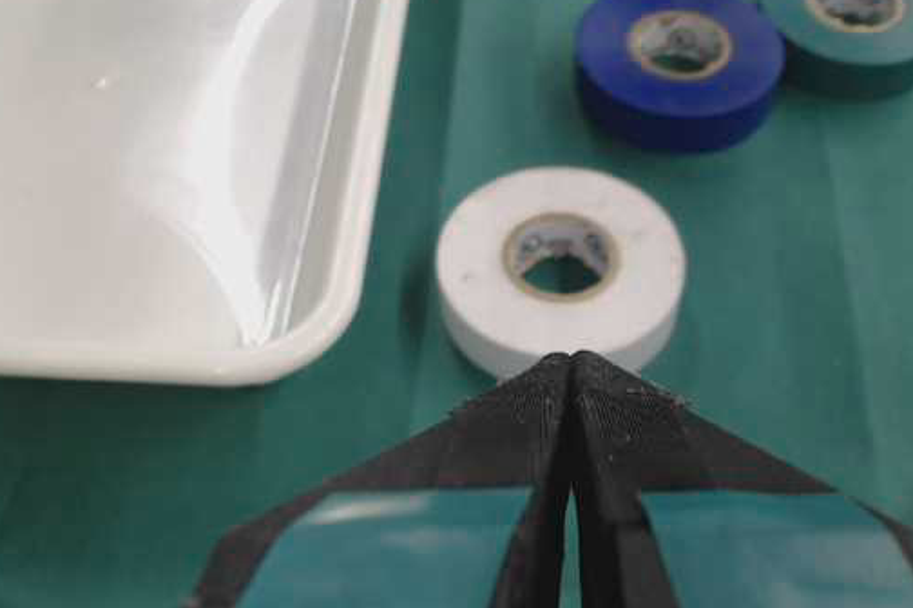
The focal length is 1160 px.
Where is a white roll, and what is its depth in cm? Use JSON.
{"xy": [555, 330], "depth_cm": 33.4}
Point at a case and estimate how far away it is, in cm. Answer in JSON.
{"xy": [158, 134], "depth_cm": 39.9}
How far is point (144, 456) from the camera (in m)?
0.324
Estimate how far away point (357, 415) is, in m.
0.336
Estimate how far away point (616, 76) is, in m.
0.404
